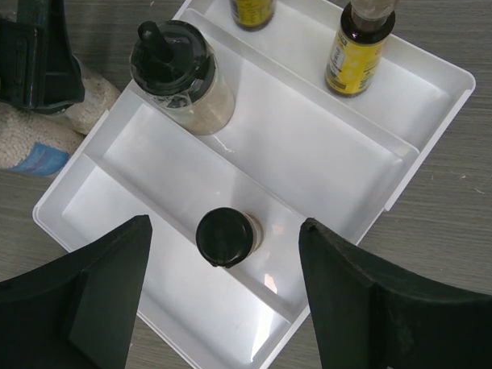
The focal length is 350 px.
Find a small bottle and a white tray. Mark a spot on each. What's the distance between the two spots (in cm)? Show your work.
Small bottle: at (367, 19), depth ≈ 22.3 cm
White tray: at (314, 155), depth ≈ 34.2 cm
Gap in the image plane ≈ 7.8 cm
Depth gap = 34.2 - 22.3 = 11.9 cm
Total distance = √(gap in the image plane² + depth gap²) = √(7.8² + 11.9²) = 14.2 cm
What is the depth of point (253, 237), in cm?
24.2
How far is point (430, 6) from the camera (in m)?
0.340
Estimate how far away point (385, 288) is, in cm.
7.4
